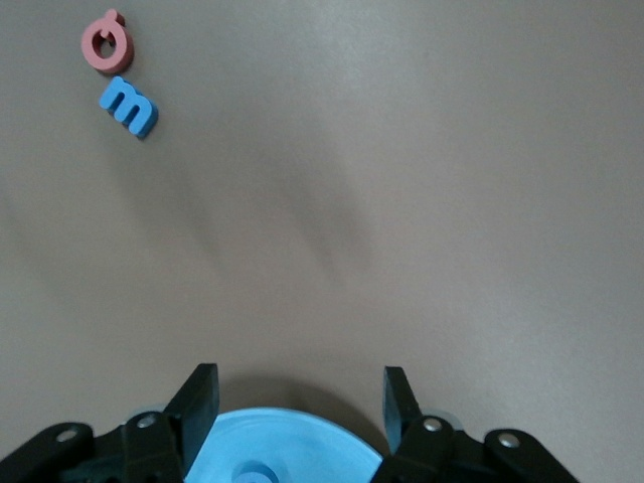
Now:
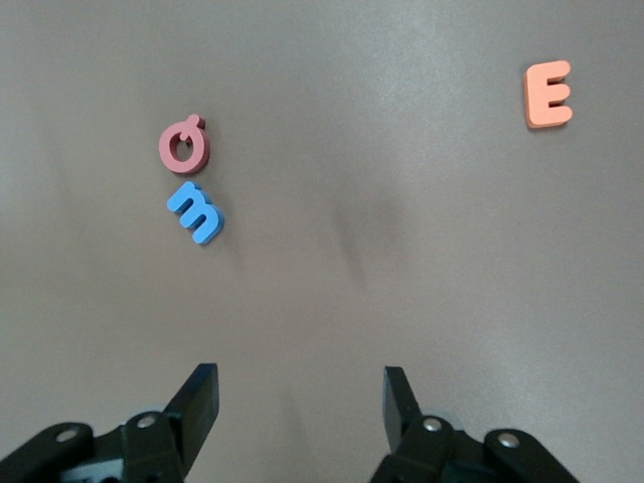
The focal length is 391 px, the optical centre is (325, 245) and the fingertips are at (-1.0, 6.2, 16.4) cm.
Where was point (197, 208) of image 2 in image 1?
[129, 101]
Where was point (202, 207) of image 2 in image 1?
[134, 98]
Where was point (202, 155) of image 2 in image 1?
[126, 50]
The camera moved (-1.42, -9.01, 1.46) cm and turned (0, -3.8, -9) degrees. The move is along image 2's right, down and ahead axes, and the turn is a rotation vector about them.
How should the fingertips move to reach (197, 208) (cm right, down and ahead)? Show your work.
Same point in image 1: (129, 101)
Lens distortion: small
With the camera's turn undone = (129, 101) rotated by (0, 3.8, 9) degrees = (184, 79)
Disparity in y = 79 - 208 = -129 px
Pixels from centre = 79 - 245 = -166 px
Depth = (focal length * move down - pixels from centre * move ahead) / disparity = (391 * (-9.01) - (-166) * 1.46) / (-129) = (-3522.91 - (-242.36)) / (-129) = -3280.55 / (-129) = 25.4 cm
Right of the camera = (x - centre x) * depth / focal length = (197 - 325) * 25.4 / 391 = -8.3 cm
Down from the camera = (y - centre y) * depth / focal length = (208 - 245) * 25.4 / 391 = -2.4 cm
Offset = (right, down, depth) - fingertips = (-8.3, -2.4, 25.4) - (-1.0, 6.2, 16.4) = (-7.3, -8.6, 9.0) cm
Between the fingers? no
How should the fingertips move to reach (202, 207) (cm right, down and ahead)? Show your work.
Same point in image 1: (134, 98)
Lens distortion: small
With the camera's turn undone = (134, 98) rotated by (0, 3.8, 9) degrees = (189, 77)
Disparity in y = 77 - 207 = -130 px
Pixels from centre = 77 - 245 = -168 px
Depth = (focal length * move down - pixels from centre * move ahead) / disparity = (391 * (-9.01) - (-168) * 1.46) / (-130) = (-3522.91 - (-245.28)) / (-130) = -3277.63 / (-130) = 25.2 cm
Right of the camera = (x - centre x) * depth / focal length = (202 - 325) * 25.2 / 391 = -7.9 cm
Down from the camera = (y - centre y) * depth / focal length = (207 - 245) * 25.2 / 391 = -2.4 cm
Offset = (right, down, depth) - fingertips = (-7.9, -2.4, 25.2) - (-1.0, 6.2, 16.4) = (-6.9, -8.6, 8.8) cm
Between the fingers? no
